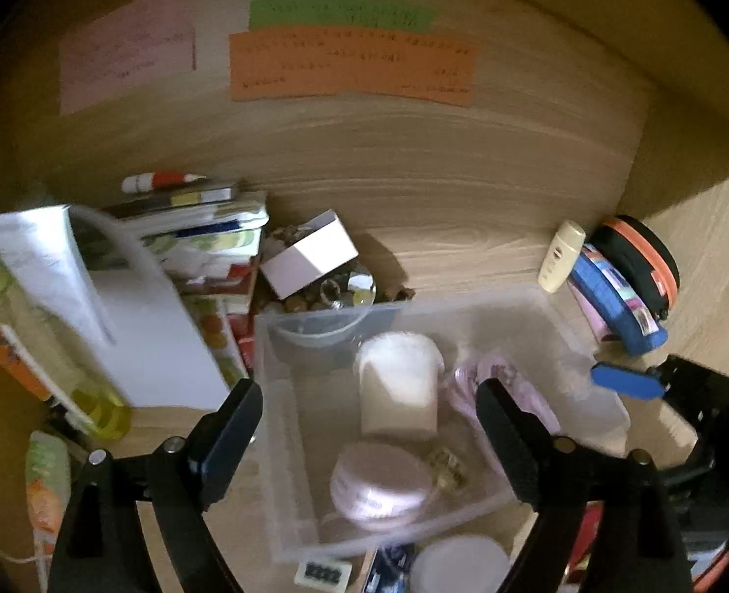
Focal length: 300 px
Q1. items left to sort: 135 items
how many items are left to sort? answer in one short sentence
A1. there are 135 items left to sort.

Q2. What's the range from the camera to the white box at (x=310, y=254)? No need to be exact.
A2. 9 inches

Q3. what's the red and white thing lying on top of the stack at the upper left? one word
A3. marker

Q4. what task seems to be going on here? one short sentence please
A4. it looks like small items are being sorted into or out of a clear plastic bin.

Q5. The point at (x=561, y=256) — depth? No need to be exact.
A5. 13 inches

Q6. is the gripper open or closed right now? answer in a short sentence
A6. the gripper is open.

